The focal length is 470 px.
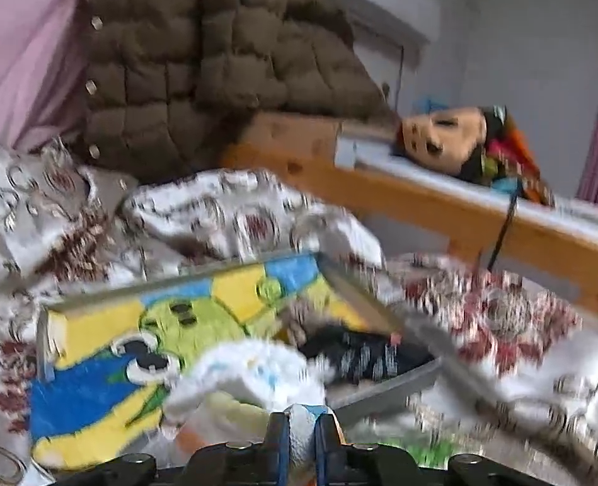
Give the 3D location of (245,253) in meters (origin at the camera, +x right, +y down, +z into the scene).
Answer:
(-0.081, 0.016, 0.713)

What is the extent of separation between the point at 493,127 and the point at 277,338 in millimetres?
575

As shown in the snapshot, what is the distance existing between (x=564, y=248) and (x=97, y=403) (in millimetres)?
568

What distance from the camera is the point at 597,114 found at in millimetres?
2473

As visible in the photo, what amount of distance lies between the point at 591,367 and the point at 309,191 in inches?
20.68

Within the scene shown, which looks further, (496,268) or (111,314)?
(496,268)

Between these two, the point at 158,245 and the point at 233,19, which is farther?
the point at 233,19

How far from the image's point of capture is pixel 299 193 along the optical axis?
0.764 m

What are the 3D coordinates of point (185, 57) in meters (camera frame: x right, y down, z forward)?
(-0.226, -0.381, 0.888)

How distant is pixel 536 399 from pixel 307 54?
0.832 meters

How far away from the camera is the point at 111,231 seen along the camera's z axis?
2.590 feet

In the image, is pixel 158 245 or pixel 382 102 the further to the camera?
pixel 382 102

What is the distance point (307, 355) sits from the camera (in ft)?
1.399

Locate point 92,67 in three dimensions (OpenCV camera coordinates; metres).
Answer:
(-0.443, -0.395, 0.910)

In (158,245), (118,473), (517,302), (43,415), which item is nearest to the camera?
(118,473)

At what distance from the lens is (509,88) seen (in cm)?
282.3

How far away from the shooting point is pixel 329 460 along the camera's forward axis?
0.325 ft

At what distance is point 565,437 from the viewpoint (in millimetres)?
361

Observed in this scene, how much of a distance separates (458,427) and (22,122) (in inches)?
44.13

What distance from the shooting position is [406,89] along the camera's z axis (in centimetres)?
249.5

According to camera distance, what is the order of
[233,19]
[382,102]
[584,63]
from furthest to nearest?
1. [584,63]
2. [382,102]
3. [233,19]

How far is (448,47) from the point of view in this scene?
2746 mm

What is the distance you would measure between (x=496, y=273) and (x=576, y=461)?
0.846 feet
